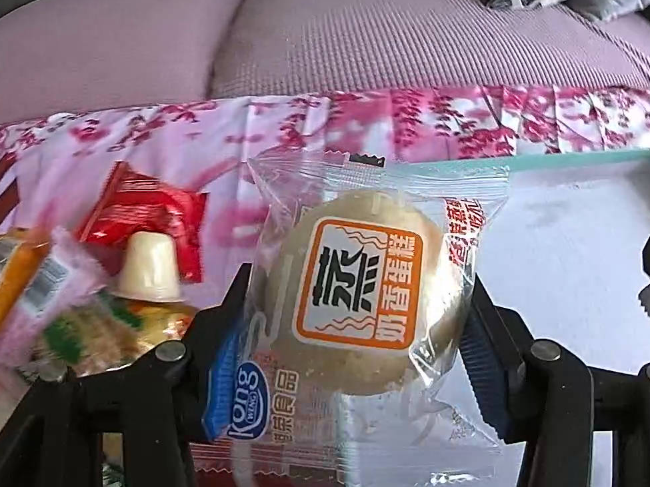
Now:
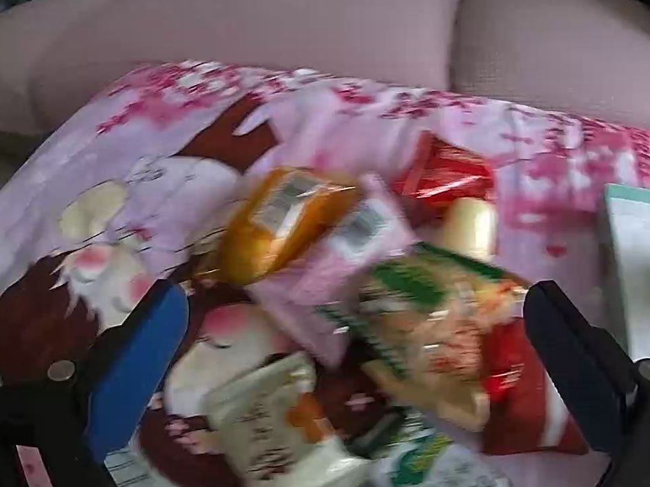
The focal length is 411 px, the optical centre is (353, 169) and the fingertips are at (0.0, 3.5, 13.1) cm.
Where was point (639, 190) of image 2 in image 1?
[388, 165]
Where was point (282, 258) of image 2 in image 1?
out of view
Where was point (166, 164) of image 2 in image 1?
out of view
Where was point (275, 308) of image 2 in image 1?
out of view
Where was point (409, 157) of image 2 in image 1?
[101, 196]
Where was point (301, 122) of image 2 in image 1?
[39, 175]
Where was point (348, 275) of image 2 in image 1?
[31, 335]
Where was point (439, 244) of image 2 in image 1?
[115, 288]
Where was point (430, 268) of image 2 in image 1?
[79, 322]
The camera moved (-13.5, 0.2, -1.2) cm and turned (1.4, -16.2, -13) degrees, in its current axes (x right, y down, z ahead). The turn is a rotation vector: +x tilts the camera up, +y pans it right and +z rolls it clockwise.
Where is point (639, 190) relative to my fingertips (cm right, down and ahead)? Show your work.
Same point in image 1: (388, 165)
Lens distortion: too large to triangulate
Estimated depth ≈ 25.7 cm
Right of the camera ≈ 21.8 cm
Down from the camera ≈ 1.6 cm
From the fingertips = (right, down, depth) - fingertips = (21.8, 1.6, 25.7) - (0.0, 3.5, 13.1) = (21.8, -1.9, 12.6) cm
Between the fingers? no
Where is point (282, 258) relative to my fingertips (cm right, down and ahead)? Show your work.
Same point in image 1: out of view, so can't triangulate
Estimated depth ≈ 22.5 cm
Right of the camera ≈ -4.0 cm
Down from the camera ≈ 5.0 cm
From the fingertips = (right, down, depth) - fingertips = (-4.0, 5.0, 22.5) - (0.0, 3.5, 13.1) = (-4.0, 1.5, 9.4) cm
Between the fingers? no
